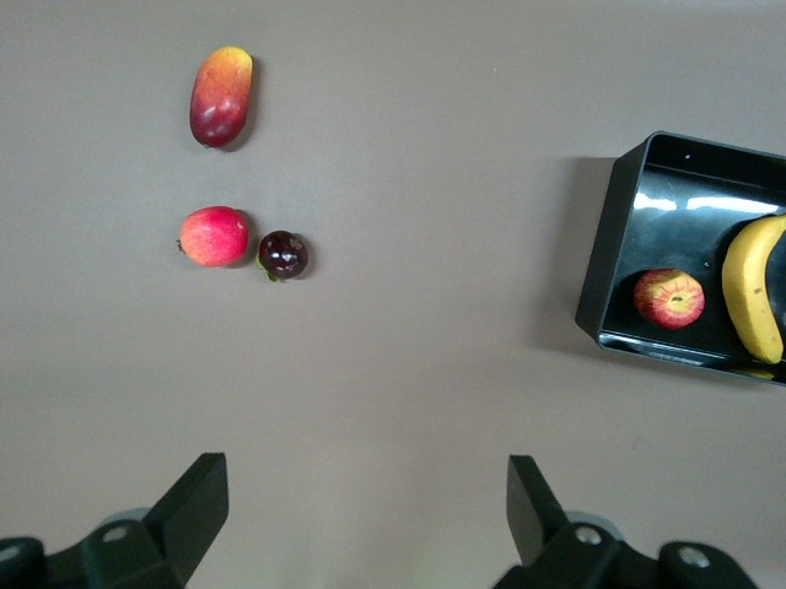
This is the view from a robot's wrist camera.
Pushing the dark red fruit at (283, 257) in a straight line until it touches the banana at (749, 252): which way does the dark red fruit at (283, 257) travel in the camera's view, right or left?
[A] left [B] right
[B]
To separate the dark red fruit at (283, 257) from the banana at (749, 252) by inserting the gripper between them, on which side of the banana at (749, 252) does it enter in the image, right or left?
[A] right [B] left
[B]
